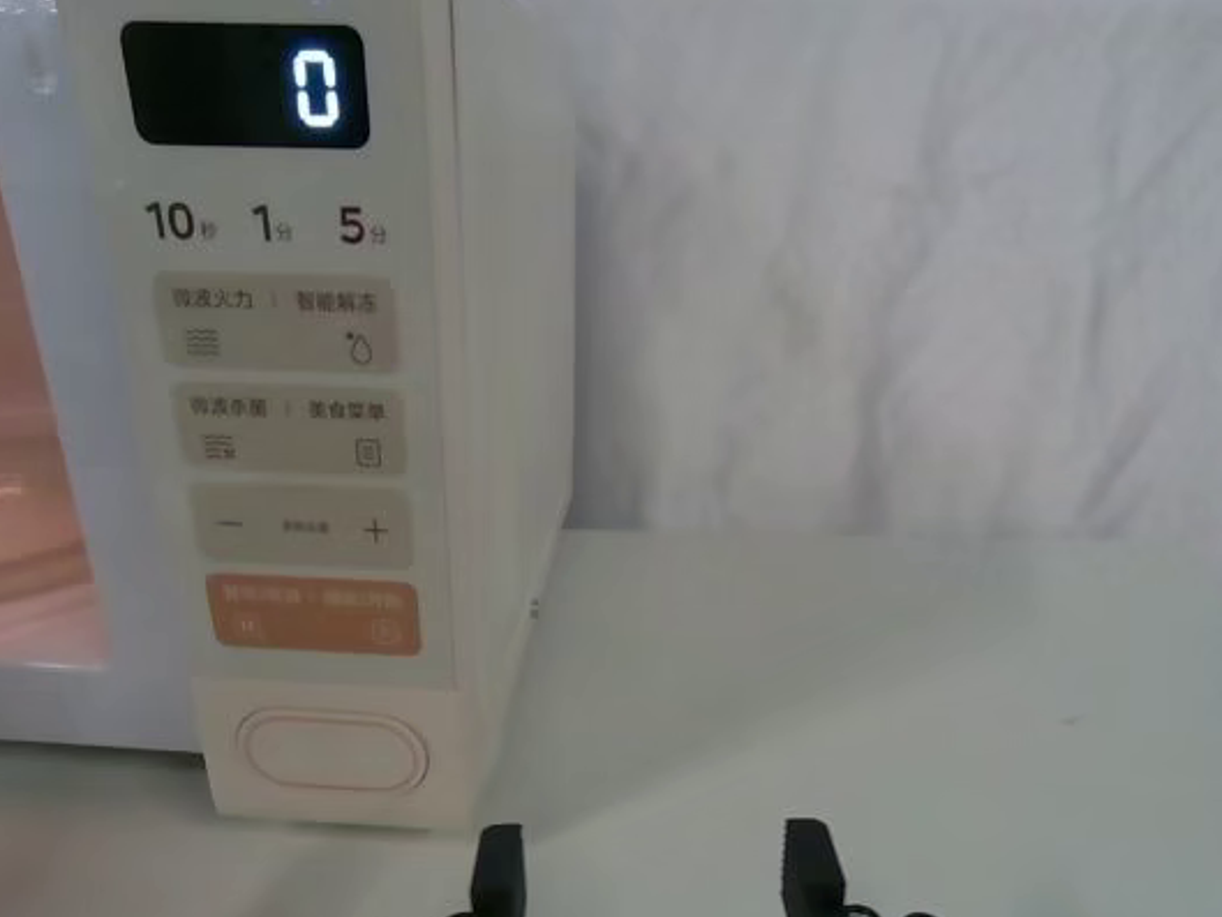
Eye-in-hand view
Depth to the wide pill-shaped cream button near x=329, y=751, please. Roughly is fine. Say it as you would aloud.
two hundred sixty-nine millimetres
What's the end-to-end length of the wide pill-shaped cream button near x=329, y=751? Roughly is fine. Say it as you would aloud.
fifty-seven millimetres
